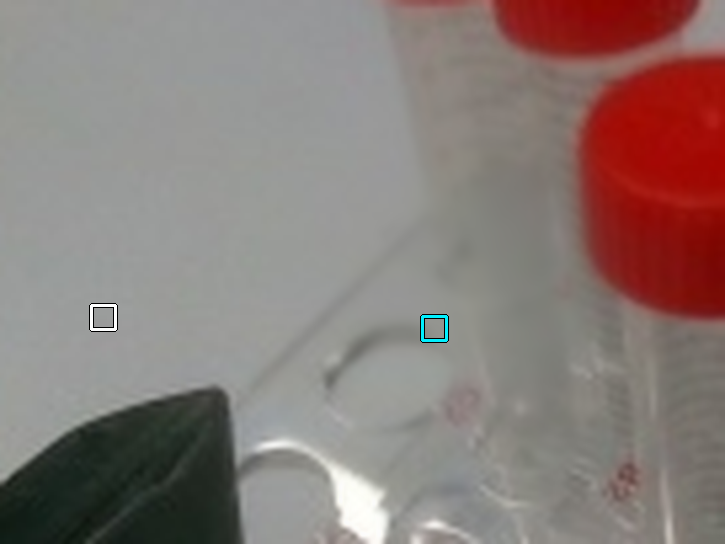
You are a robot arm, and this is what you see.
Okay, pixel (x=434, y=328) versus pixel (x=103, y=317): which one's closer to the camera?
Pixel (x=434, y=328).

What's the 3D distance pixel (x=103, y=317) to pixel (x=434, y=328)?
14.4 centimetres.

